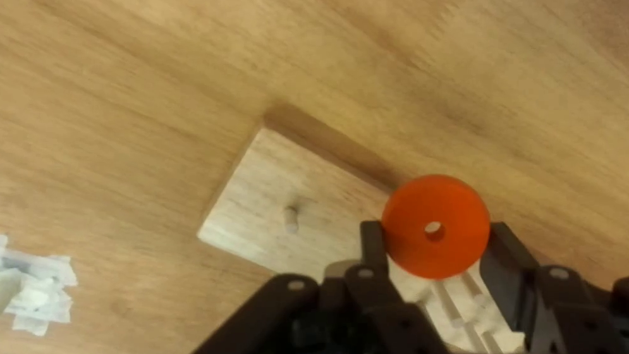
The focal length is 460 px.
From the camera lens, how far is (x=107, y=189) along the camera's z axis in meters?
0.18

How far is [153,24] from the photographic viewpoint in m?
0.16

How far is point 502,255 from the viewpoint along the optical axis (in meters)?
0.14

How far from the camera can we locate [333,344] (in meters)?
0.12

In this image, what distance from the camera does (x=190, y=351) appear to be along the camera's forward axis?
0.22 metres

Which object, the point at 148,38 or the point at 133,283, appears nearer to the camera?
the point at 148,38

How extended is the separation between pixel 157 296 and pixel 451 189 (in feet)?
0.45

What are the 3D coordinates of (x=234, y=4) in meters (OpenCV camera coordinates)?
(-0.027, -0.058, 0.163)

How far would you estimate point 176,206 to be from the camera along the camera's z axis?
191 mm

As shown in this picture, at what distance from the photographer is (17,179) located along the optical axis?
0.18 meters

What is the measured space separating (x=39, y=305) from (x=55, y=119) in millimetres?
83

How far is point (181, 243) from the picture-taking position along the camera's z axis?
19.8 centimetres

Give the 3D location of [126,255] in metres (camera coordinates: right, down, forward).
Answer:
(-0.078, 0.033, 0.197)

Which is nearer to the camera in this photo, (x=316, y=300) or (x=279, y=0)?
(x=316, y=300)

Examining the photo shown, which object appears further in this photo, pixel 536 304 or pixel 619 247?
pixel 619 247

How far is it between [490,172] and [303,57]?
0.322 ft

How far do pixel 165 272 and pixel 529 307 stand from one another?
0.15m

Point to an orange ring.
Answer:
(438, 256)
